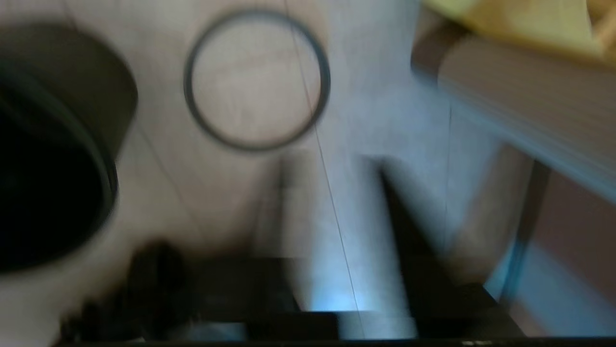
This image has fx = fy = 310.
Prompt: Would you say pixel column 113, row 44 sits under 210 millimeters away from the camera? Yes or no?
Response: no

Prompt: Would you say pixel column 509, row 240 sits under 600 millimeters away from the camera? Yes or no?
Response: no

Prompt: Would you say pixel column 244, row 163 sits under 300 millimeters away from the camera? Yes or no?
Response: no

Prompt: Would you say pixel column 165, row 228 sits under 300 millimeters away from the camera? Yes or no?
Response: no

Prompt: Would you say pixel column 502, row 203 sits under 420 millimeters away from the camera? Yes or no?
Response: no

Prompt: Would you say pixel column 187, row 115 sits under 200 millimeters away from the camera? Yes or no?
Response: no

